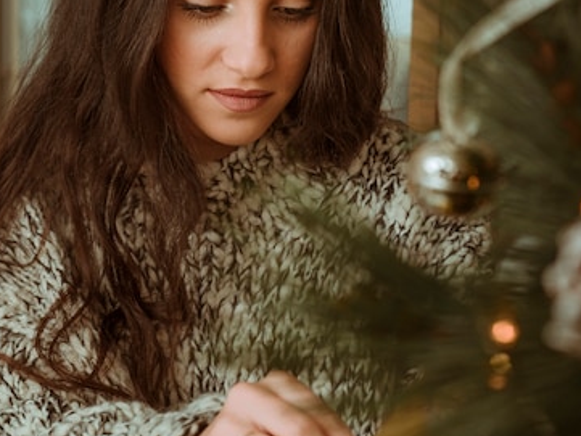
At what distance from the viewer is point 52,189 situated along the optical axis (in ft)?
3.81

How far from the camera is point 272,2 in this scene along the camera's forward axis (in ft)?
3.62

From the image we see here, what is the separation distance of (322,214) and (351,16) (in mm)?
926

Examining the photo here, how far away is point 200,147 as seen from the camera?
1318mm

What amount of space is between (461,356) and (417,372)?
0.05 metres

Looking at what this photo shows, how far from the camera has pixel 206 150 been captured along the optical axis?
1324 mm

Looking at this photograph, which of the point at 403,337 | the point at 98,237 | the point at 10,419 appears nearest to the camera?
the point at 403,337

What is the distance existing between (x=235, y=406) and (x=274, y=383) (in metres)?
0.02

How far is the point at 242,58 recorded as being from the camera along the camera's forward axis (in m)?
1.09

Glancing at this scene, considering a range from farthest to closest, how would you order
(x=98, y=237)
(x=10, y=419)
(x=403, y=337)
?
1. (x=98, y=237)
2. (x=10, y=419)
3. (x=403, y=337)

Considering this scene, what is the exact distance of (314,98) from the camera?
1.29 metres

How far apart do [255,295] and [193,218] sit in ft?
2.58

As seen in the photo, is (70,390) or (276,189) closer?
(70,390)

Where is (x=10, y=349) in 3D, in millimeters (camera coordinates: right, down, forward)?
(-239, 113, 996)

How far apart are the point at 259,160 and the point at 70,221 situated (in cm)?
28

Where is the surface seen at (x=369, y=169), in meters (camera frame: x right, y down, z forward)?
(0.09, -0.05, 1.34)

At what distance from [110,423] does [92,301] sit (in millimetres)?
267

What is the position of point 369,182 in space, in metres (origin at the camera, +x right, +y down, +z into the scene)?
(0.09, -0.04, 1.33)

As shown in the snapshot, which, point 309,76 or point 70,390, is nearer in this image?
point 70,390

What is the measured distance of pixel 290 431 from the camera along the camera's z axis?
54 cm

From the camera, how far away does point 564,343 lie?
310 millimetres

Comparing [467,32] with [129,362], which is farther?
[129,362]

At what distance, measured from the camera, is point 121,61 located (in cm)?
118
